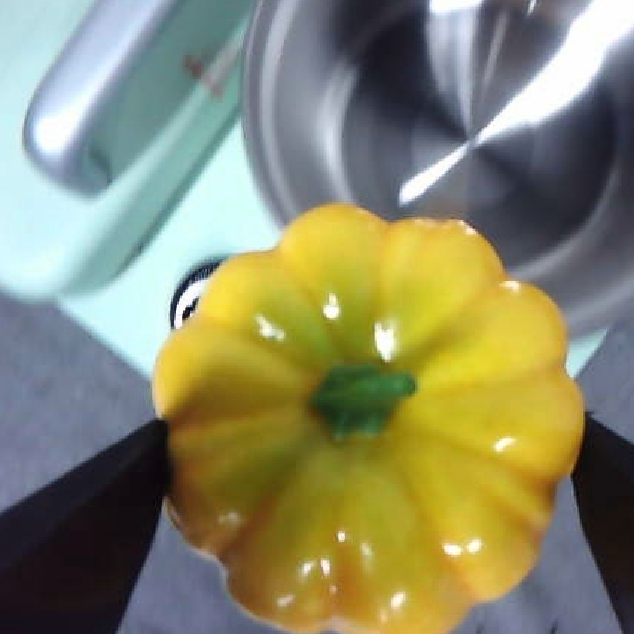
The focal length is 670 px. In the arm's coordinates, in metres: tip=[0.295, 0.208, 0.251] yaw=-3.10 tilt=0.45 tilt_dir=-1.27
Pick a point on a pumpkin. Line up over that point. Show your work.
Pumpkin: pixel (366, 410)
Where the gripper would land: (373, 440)
Offset right in the image ~ 0.001 m
Offset up in the image ~ 0.009 m
Image right, in the arm's axes = (cos(yaw), sin(yaw)) = (cos(-3.10), sin(-3.10)) = (-0.999, -0.042)
Image up, in the arm's axes = (-sin(yaw), cos(yaw)) = (0.042, -0.999)
Move = offset right * image right + offset up * image up = 0.001 * (-0.999, -0.042) + 0.009 * (0.042, -0.999) = (-0.001, -0.009) m
Goal = tip + move = (0.295, 0.208) + (-0.001, -0.009) = (0.294, 0.199) m
Distance to move = sqrt((-0.001)**2 + (-0.009)**2) = 0.009 m
Lined up before moving (within 0.02 m)? 0.009 < 0.02, so yes
